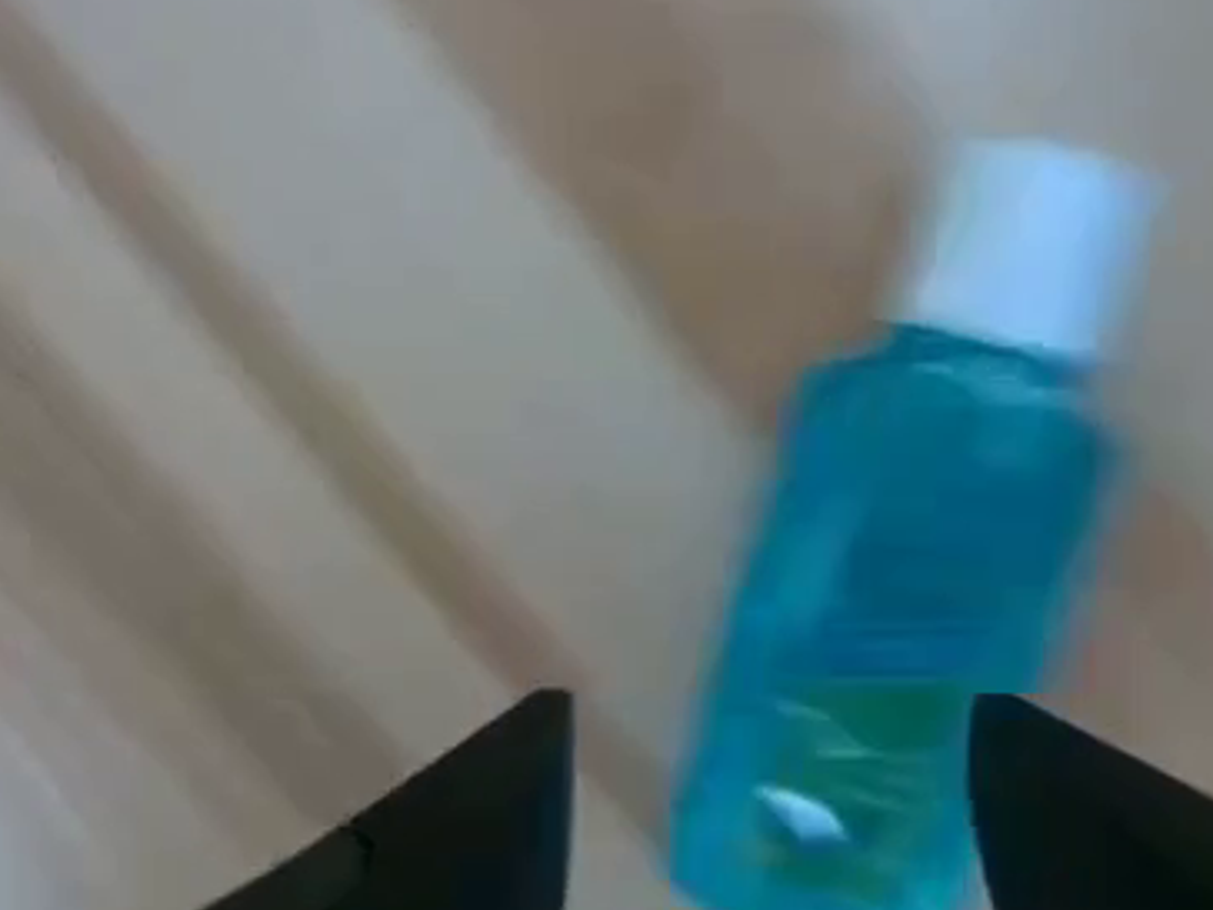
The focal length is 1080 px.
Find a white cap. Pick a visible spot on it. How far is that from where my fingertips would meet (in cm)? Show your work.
Where the fingertips would meet: pixel (776, 735), depth ≈ 10.9 cm
White cap: pixel (1031, 248), depth ≈ 11.8 cm
Ahead = object depth - fingertip depth = 11.8 - 10.9 = 0.9 cm
Right of the fingertips ≈ 2.9 cm
Down from the fingertips ≈ -5.2 cm
Distance = √(ahead² + right² + down²) = √(0.9² + 2.9² + (-5.2)²) = 6.0 cm
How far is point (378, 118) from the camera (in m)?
0.127
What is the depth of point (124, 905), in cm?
14.5
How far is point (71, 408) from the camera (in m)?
0.133
